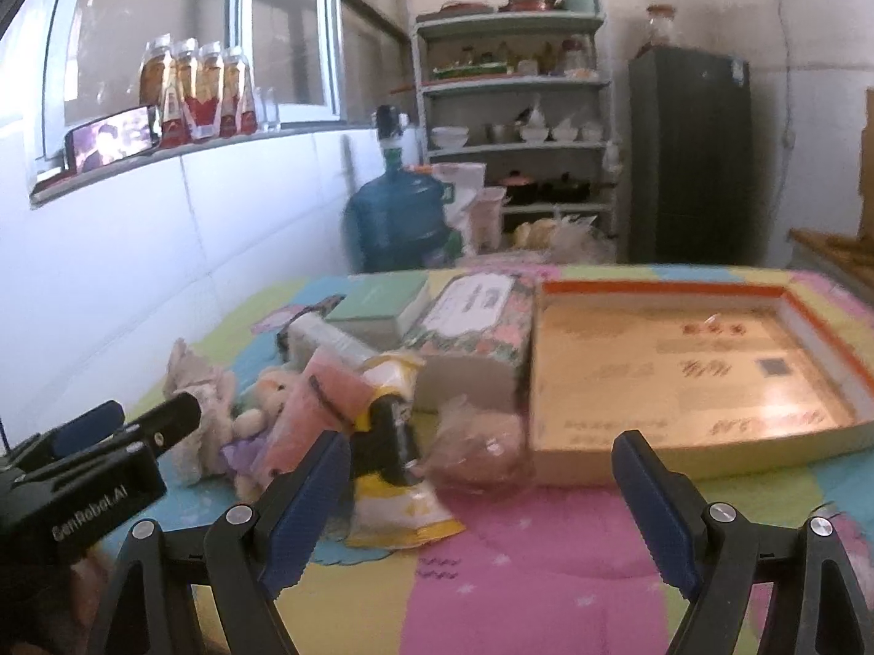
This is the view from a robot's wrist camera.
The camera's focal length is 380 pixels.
Relative to the camera, the yellow pouch seen at (400,513) sits at a depth of 175 millimeters.
The depth of the floral tissue box seen at (473,336) is 250 millimeters.
The true width of the crumpled pink bag seen at (485,449) is 55 millimeters.
Of the two, the crumpled pink bag seen at (485,449) and the open shallow orange-rimmed box seen at (707,371), the one nearest the camera is the crumpled pink bag.
The estimated depth of the green box seen at (382,304) from the camera is 287 millimeters.
